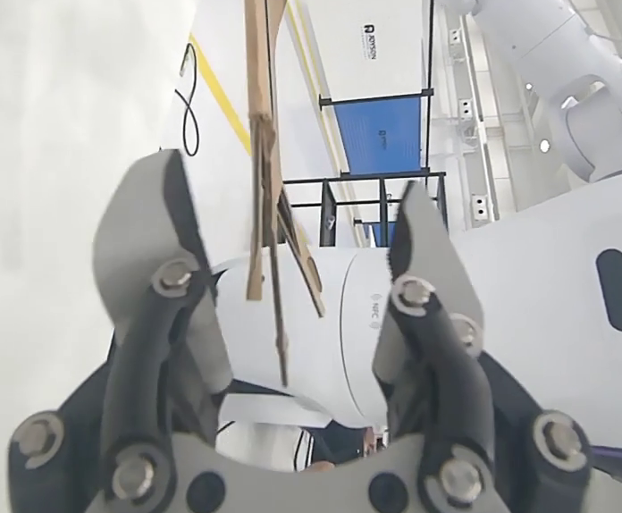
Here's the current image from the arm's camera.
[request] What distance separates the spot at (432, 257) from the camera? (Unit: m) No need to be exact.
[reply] 0.1
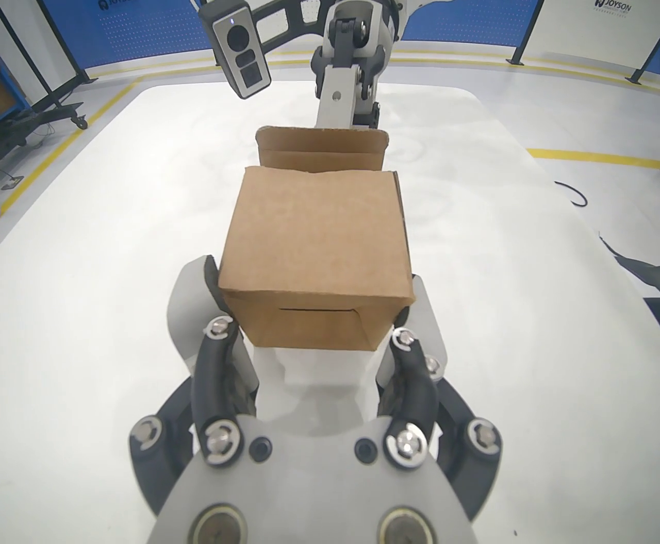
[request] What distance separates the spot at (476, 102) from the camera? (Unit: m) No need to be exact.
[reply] 0.4
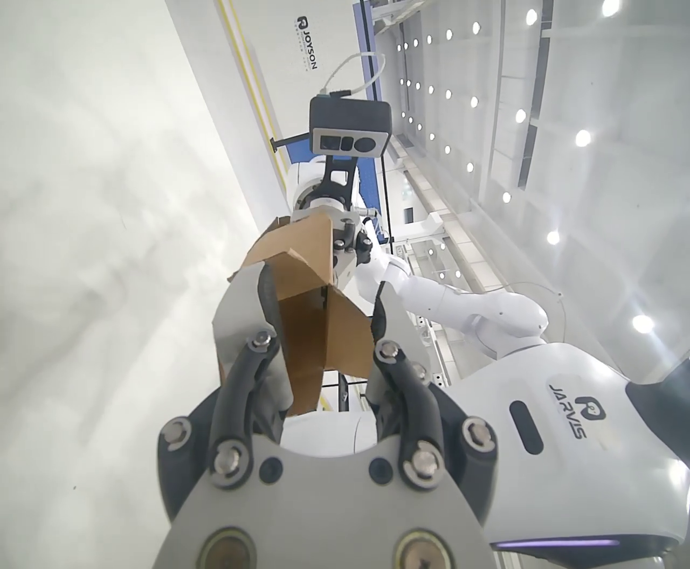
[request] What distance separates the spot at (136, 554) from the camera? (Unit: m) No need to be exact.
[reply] 0.2
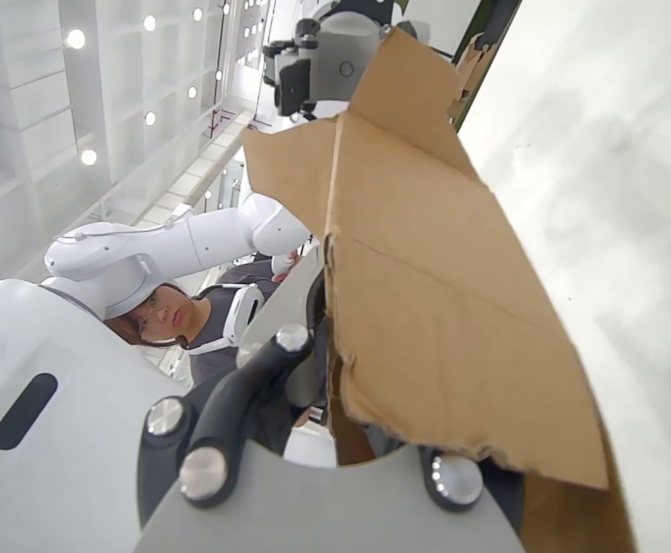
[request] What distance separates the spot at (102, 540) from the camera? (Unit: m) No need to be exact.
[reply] 0.3
